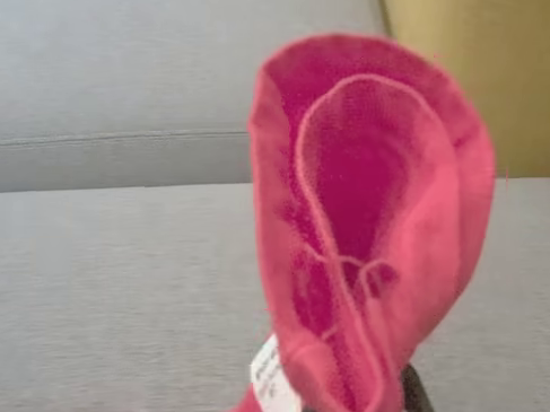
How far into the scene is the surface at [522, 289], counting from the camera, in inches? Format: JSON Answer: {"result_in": 12.3}
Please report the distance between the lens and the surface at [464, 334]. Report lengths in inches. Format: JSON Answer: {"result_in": 11.3}
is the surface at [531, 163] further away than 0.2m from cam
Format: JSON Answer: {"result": true}
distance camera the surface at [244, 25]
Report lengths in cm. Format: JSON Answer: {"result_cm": 66.9}
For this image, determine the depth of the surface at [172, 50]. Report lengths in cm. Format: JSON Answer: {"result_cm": 63.2}
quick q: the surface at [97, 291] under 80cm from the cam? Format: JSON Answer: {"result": true}
